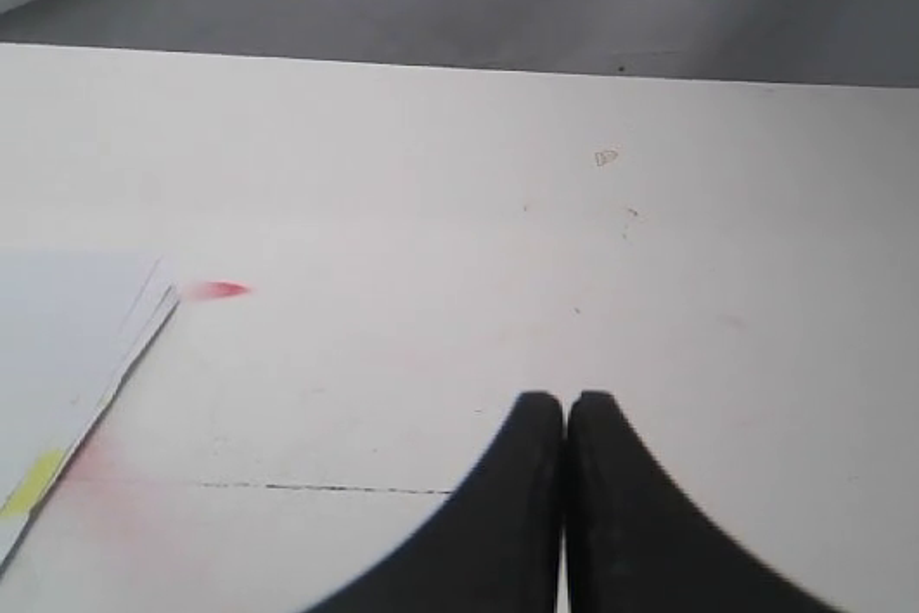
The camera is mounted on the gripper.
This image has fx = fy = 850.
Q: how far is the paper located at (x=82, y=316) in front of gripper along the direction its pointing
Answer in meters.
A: About 0.277 meters, forward only.
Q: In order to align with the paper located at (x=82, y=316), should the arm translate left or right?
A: The answer is left.
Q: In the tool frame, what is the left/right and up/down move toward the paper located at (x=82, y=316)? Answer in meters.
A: Move the gripper 0.222 meters to the left and 0.094 meters down.
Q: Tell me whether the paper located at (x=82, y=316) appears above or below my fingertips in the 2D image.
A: In the 2D image, the paper located at (x=82, y=316) is above the fingertips.
